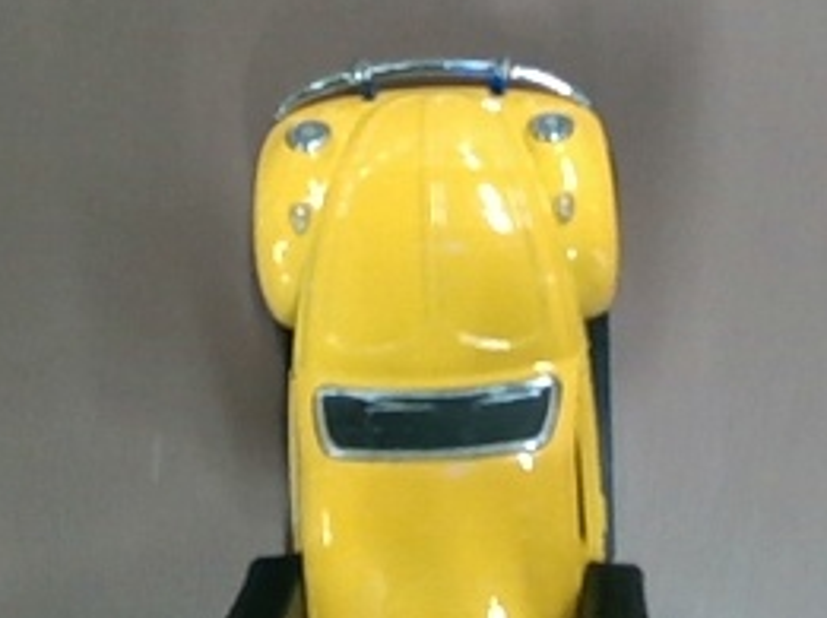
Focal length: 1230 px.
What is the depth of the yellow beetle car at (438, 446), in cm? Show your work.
Real size ≈ 3.9 cm
Endpoints: (289, 446), (606, 446)
Size in pixels = 606 - 289 = 317 px
Distance = focal length * real size / size in pixels = 1230 * 3.9 / 317 = 15.1 cm
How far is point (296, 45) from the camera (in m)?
0.17
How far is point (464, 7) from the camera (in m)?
0.17
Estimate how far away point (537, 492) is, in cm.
14.6
